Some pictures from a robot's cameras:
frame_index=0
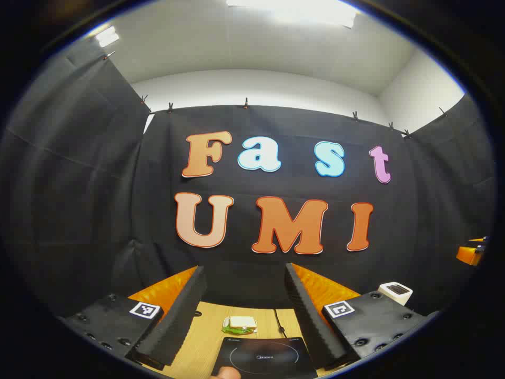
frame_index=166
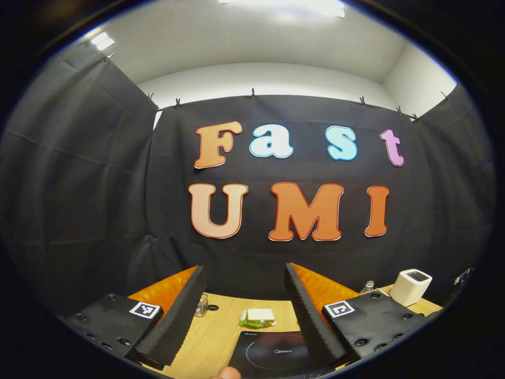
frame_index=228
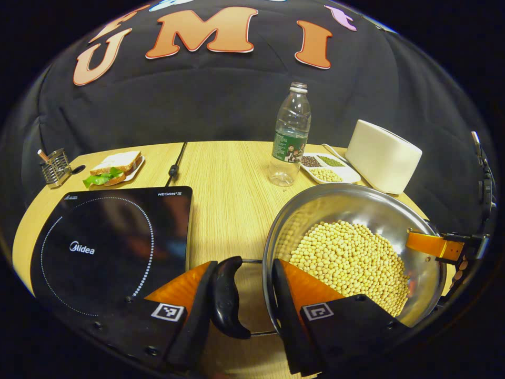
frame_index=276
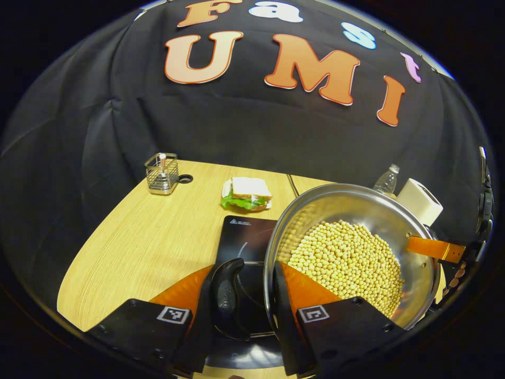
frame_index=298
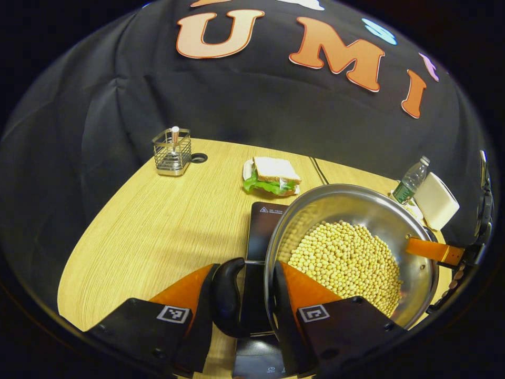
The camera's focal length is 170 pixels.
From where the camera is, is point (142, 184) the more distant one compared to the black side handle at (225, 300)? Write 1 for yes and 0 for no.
1

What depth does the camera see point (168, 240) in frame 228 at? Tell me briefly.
Depth: 0.159 meters.

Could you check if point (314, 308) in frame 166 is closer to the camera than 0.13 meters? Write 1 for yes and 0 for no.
1

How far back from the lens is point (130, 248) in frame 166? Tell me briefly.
Approximately 0.601 meters.

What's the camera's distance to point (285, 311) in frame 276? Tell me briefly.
Close to 0.068 meters.

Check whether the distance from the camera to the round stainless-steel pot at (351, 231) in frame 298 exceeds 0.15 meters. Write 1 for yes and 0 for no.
1

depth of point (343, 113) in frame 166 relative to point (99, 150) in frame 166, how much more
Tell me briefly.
Around 0.316 meters deeper.

